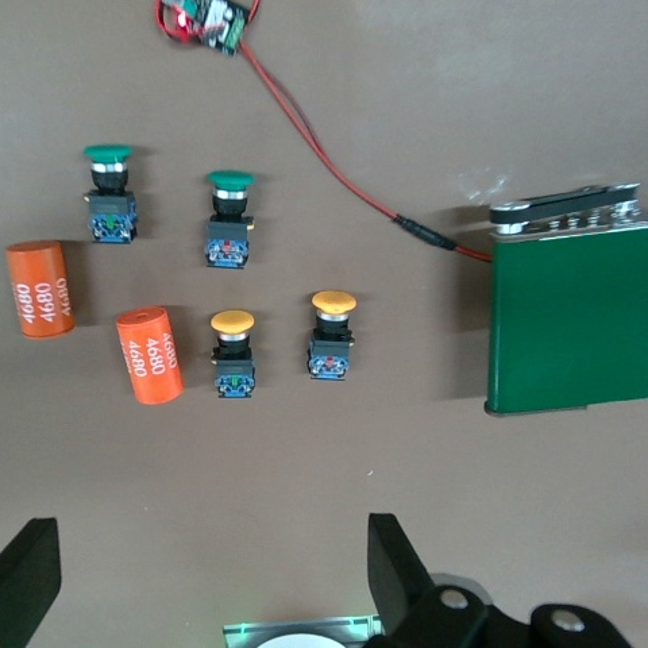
If I put my fingers on the left side of the orange cylinder at (145,331), from the camera's view, are they between the orange cylinder at (145,331) and the yellow button at (334,303)?
1: yes
2: no
2: no
If I want a cropped picture showing the orange cylinder at (145,331) without the yellow button at (334,303), should I cut from the left or right side?
1: left
2: right
2: right
